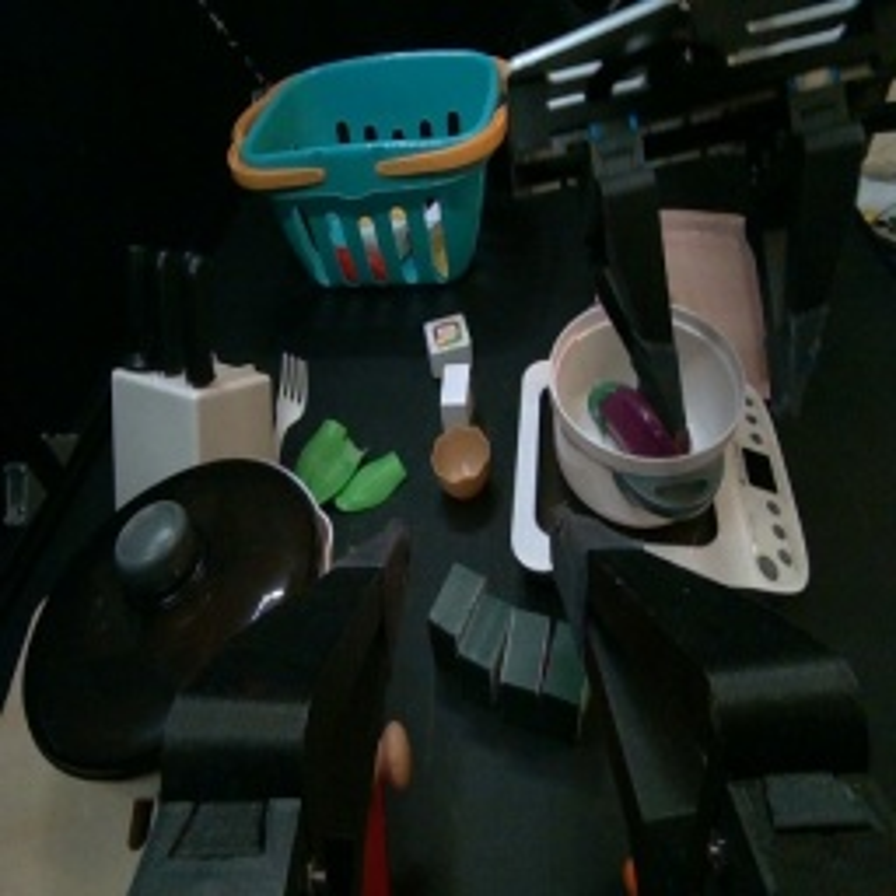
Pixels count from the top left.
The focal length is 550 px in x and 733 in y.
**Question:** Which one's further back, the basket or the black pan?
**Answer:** the basket

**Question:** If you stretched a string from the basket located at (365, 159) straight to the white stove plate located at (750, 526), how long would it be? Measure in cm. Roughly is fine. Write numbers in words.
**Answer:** thirty-six centimetres

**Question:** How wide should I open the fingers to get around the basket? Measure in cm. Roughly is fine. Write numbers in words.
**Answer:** twenty-three centimetres

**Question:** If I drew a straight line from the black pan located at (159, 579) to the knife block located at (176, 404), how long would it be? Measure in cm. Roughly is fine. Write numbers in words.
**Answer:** fourteen centimetres

